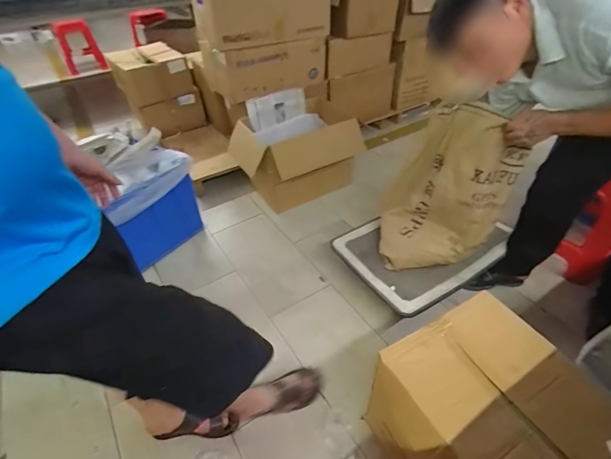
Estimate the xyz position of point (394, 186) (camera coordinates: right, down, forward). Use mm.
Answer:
(367, -180, 1435)

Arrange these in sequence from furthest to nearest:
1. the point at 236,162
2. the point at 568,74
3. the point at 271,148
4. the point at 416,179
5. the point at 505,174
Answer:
the point at 236,162
the point at 271,148
the point at 416,179
the point at 505,174
the point at 568,74

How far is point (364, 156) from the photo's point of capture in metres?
2.17

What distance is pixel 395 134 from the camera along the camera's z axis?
2.51 m

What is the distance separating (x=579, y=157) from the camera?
1121mm

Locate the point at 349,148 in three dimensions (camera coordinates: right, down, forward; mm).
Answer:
(233, -432, 1840)

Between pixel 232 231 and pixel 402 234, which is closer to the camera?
pixel 402 234

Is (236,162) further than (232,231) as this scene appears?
Yes

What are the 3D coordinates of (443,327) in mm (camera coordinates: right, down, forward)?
(342, 241, 858)

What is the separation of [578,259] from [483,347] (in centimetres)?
90.5

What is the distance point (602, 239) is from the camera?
132.7 centimetres

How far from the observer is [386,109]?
257.7cm

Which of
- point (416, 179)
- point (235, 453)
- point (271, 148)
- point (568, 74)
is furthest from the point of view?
point (271, 148)

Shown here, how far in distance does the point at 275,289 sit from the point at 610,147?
1.24m

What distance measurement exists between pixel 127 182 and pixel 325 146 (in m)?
0.93

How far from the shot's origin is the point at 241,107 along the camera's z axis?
198.0cm

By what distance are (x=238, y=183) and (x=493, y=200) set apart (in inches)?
55.94

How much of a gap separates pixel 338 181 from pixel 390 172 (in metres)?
0.34

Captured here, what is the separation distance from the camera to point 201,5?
6.095 feet

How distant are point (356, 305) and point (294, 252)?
0.37 metres

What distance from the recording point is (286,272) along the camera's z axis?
1514 millimetres

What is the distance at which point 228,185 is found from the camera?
2.11 m

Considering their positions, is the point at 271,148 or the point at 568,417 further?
the point at 271,148
